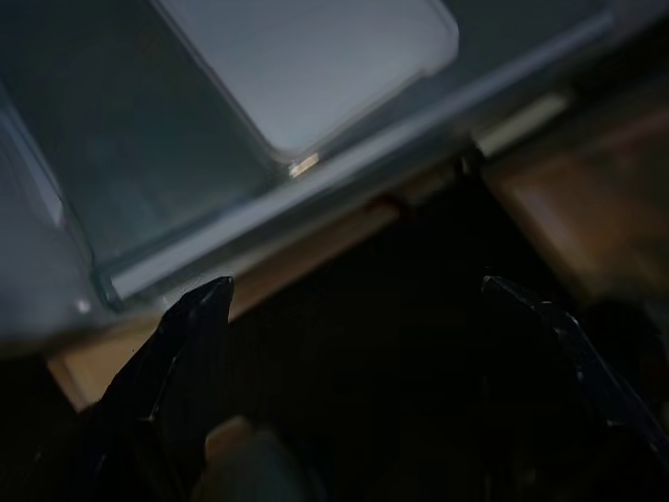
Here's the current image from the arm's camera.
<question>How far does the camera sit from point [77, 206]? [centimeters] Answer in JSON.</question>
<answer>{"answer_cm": 27.1}</answer>
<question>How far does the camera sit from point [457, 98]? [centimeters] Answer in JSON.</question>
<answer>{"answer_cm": 33.8}</answer>
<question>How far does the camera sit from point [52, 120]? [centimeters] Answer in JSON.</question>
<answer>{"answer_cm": 27.5}</answer>
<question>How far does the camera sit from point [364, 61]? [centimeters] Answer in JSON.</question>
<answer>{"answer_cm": 26.5}</answer>
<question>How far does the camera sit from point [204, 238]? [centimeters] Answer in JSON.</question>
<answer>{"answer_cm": 27.3}</answer>
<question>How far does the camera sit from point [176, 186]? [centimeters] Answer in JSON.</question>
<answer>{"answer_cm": 28.2}</answer>
